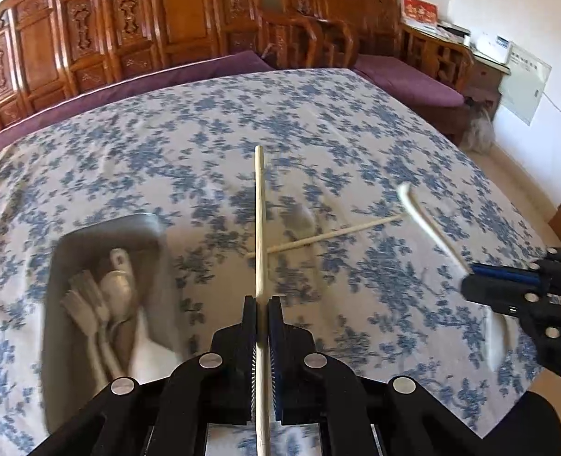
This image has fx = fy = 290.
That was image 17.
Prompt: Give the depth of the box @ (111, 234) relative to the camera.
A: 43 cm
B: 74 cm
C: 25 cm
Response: C: 25 cm

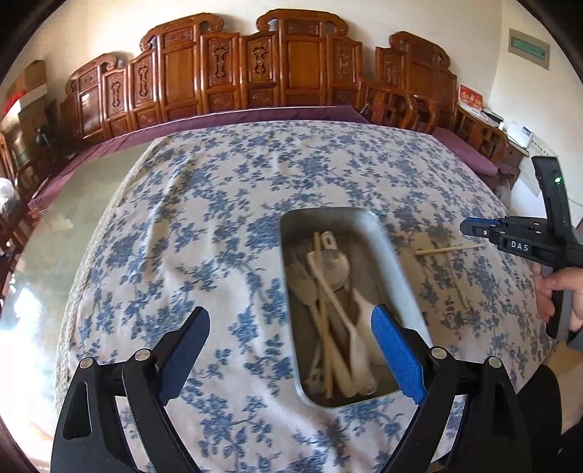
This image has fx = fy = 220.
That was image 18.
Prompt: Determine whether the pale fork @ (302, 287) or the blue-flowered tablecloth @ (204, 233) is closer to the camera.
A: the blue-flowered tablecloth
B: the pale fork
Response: B: the pale fork

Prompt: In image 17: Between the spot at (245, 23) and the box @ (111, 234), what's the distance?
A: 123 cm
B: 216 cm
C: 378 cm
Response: A: 123 cm

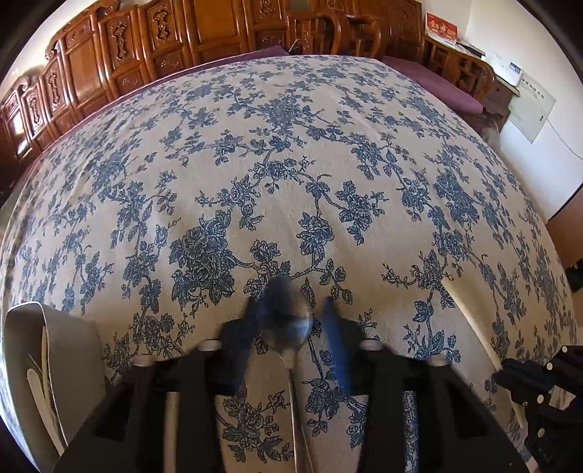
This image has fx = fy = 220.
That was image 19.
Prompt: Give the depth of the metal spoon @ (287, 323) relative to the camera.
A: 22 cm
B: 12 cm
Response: B: 12 cm

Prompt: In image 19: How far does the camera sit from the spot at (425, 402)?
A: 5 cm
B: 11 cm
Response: A: 5 cm

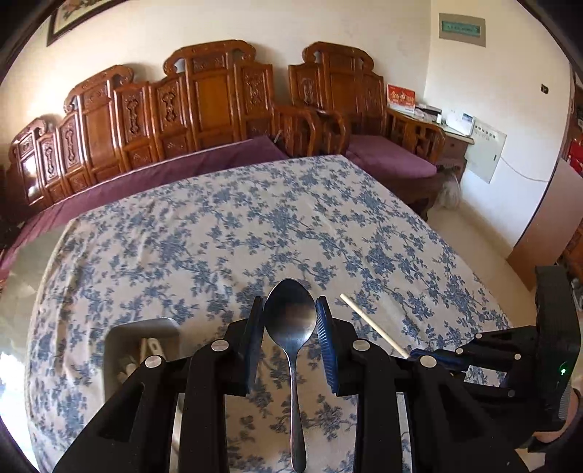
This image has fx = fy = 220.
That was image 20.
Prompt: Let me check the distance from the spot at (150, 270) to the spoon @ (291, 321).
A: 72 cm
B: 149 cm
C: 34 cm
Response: C: 34 cm

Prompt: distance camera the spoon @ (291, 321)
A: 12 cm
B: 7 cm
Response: A: 12 cm

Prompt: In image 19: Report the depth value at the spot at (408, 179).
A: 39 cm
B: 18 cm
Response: B: 18 cm

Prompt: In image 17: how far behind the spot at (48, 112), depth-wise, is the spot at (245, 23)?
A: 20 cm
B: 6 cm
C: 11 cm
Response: A: 20 cm

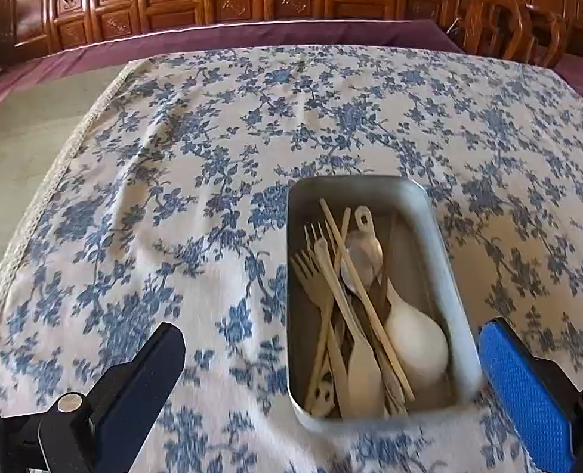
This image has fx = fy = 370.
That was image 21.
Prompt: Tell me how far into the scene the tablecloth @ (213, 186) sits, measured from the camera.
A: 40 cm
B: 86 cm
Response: A: 40 cm

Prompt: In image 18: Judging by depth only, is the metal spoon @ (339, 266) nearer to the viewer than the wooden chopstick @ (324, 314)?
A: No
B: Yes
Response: A: No

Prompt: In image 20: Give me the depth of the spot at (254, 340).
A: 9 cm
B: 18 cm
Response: A: 9 cm

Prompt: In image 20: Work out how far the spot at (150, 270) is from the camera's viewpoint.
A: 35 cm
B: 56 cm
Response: A: 35 cm

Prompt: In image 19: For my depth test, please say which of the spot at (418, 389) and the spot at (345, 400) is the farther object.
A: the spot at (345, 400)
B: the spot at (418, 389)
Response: A: the spot at (345, 400)

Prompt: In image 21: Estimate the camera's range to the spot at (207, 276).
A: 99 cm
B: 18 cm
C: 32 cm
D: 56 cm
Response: C: 32 cm

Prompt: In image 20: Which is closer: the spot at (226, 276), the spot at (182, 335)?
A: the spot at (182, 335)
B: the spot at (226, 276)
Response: A: the spot at (182, 335)

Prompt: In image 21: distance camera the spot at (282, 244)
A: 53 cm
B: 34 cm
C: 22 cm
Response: B: 34 cm

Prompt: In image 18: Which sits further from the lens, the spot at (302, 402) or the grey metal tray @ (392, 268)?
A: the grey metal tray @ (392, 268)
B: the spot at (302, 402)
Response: A: the grey metal tray @ (392, 268)

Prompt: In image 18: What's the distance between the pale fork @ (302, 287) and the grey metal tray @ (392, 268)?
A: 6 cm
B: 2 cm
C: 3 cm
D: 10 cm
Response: D: 10 cm

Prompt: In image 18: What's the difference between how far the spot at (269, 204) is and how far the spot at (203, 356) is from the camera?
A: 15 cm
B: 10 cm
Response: A: 15 cm

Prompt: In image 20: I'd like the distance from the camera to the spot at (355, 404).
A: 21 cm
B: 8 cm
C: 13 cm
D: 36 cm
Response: A: 21 cm

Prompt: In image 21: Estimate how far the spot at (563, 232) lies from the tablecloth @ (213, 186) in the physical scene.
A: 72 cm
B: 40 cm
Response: B: 40 cm

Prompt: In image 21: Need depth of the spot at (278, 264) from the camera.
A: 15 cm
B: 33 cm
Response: B: 33 cm

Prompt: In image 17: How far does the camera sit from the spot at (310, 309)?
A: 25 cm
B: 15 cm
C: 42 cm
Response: A: 25 cm

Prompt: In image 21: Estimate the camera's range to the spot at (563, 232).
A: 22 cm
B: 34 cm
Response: B: 34 cm

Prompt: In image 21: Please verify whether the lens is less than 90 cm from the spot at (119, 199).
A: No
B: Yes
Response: B: Yes

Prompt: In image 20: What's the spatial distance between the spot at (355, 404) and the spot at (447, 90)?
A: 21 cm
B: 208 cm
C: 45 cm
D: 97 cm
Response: B: 208 cm

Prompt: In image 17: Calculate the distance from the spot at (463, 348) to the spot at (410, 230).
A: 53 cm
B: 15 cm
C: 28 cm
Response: B: 15 cm

